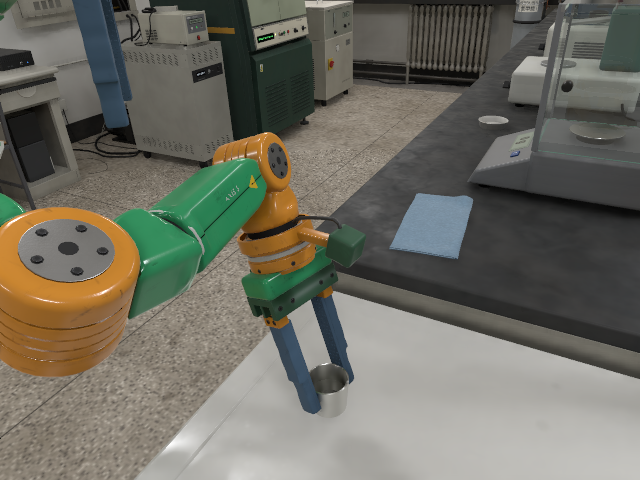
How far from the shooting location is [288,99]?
12.538 feet

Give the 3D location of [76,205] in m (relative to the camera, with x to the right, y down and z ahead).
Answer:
(-1.495, -0.212, 3.011)

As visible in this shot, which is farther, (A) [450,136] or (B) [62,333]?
(A) [450,136]

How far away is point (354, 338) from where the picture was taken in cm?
64.1

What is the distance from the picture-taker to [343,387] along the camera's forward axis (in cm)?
47.4

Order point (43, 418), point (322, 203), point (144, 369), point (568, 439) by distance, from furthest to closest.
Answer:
point (322, 203) > point (144, 369) > point (43, 418) > point (568, 439)

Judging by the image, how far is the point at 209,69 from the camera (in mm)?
3204

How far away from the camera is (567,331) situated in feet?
1.96

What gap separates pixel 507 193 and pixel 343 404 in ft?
1.84

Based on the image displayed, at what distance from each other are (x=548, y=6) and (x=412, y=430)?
4.97 m

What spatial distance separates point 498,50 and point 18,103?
167.50 inches

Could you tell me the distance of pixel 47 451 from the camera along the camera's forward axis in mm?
1501

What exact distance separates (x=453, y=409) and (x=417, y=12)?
5138mm

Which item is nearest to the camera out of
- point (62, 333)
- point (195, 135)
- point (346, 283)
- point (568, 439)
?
point (62, 333)

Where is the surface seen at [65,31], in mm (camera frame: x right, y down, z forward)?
(-1974, -1617, 3803)

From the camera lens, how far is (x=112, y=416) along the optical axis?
160.7 centimetres

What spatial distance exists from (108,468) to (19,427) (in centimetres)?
38.1

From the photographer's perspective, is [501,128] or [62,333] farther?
[501,128]

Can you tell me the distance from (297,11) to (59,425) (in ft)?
10.59

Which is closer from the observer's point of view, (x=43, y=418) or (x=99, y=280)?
(x=99, y=280)

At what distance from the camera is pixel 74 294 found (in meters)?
0.23

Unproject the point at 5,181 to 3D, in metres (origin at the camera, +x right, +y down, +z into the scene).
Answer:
(-1.893, -0.352, 2.951)

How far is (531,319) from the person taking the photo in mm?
613
